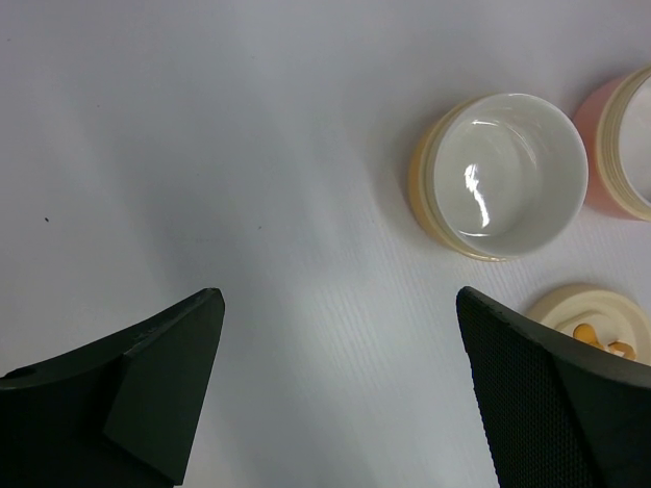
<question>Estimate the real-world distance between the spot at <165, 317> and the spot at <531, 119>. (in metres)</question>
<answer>0.270 m</answer>
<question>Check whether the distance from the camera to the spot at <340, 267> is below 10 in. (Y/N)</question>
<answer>N</answer>
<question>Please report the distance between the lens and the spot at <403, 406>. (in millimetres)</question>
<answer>331 mm.</answer>
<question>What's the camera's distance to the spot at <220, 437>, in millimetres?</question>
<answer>The depth is 320 mm.</answer>
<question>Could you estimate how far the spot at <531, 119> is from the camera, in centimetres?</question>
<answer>It's roughly 27.7 cm from the lens.</answer>
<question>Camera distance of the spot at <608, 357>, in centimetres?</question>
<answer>Around 8.2 cm.</answer>
